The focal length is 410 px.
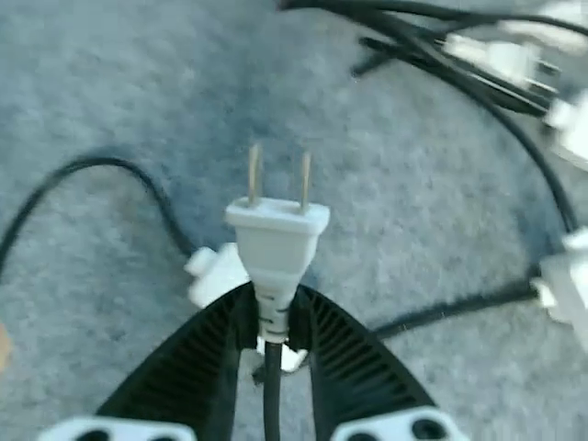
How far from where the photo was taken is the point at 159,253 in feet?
0.581

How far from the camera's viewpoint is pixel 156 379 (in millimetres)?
87

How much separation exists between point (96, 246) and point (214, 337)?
9.8cm

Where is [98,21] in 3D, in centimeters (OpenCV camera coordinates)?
(-9.4, -9.0, 18.8)

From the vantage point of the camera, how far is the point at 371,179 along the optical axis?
19.3 centimetres

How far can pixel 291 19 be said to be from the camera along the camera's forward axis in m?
0.199

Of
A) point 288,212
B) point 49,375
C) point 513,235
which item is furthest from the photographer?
point 513,235

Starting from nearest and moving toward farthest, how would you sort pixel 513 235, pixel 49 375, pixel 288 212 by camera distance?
pixel 288 212 < pixel 49 375 < pixel 513 235

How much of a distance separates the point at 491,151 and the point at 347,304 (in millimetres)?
102

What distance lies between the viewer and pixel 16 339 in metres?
0.166

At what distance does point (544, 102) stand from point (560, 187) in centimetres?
4.2

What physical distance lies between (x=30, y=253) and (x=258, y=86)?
0.396 feet

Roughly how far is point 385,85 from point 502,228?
3.45 inches

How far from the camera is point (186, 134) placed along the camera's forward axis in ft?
0.610

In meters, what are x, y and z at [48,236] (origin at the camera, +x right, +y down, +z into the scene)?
(-0.107, 0.006, 0.173)

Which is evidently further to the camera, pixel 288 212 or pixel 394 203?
pixel 394 203

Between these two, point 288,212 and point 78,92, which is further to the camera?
point 78,92

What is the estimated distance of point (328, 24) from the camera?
201mm

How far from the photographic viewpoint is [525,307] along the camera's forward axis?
0.633ft

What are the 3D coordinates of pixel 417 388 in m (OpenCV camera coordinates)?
(0.023, 0.035, 0.087)

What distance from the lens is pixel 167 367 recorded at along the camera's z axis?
91 millimetres

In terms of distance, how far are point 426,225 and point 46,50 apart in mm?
188
